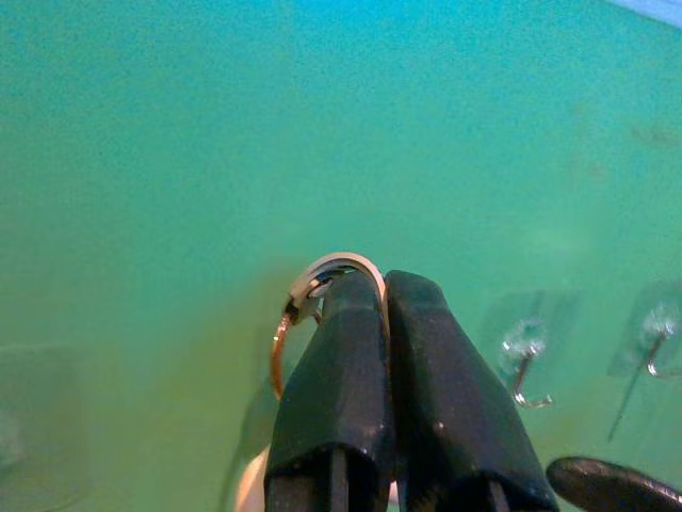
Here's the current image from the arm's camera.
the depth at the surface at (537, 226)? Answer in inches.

6.6 in.

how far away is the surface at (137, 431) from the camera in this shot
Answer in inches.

5.1 in.

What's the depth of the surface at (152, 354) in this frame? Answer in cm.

12.3 cm.

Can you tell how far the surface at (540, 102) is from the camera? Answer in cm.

14.5 cm.

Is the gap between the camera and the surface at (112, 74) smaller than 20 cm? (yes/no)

Yes.

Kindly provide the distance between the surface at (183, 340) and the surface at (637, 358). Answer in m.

0.233 m.

